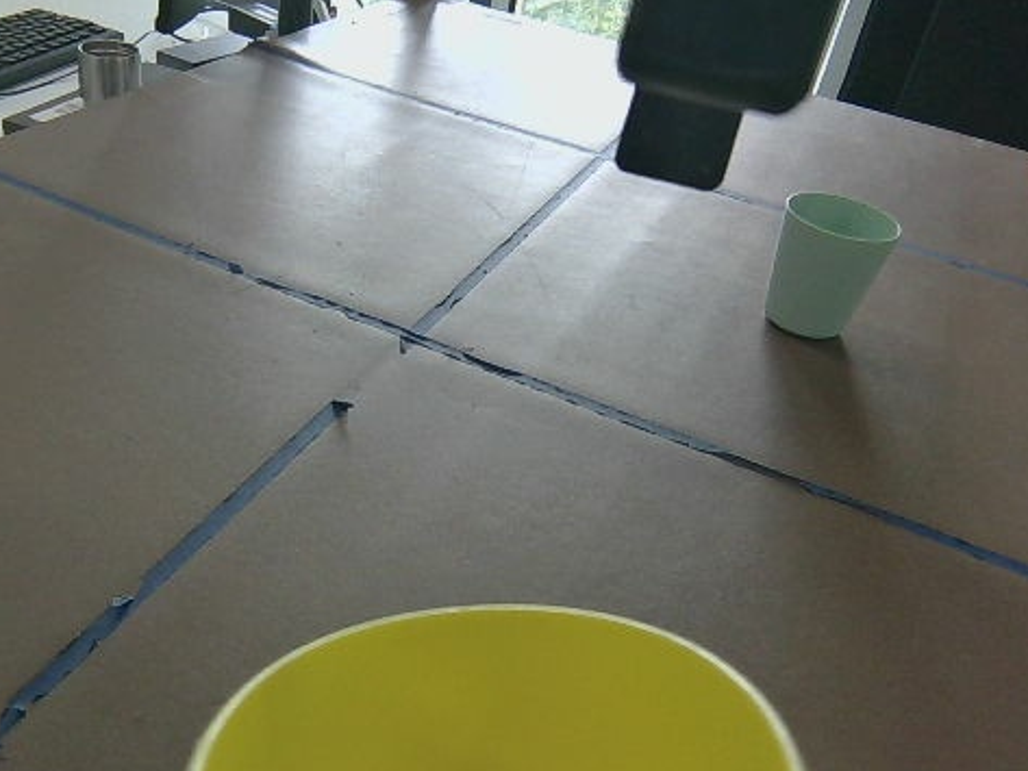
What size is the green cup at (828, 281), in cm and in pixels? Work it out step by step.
Real span ~ 10.0 cm
Endpoints: (815, 337), (848, 197)
Span in pixels = sqrt((848 - 815)**2 + (337 - 197)**2) = 144 px
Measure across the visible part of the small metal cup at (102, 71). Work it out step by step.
Real span ~ 5.4 cm
Endpoints: (79, 71), (140, 71)
Span in pixels = 140 - 79 = 61 px
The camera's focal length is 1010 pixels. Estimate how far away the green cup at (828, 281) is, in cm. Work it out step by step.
Distance = focal length * real span / span in pixels = 1010 * 10.0 / 144 = 70.1 cm
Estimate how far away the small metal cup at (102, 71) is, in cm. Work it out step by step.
Distance = focal length * real span / span in pixels = 1010 * 5.4 / 61 = 89.4 cm
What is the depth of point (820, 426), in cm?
61.6
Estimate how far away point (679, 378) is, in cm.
63.9
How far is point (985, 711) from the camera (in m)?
0.447
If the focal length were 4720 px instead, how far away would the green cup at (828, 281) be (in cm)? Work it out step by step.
Distance = focal length * real span / span in pixels = 4720 * 10.0 / 144 = 327.8 cm
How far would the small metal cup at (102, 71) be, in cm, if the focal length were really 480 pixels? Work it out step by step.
Distance = focal length * real span / span in pixels = 480 * 5.4 / 61 = 42.5 cm
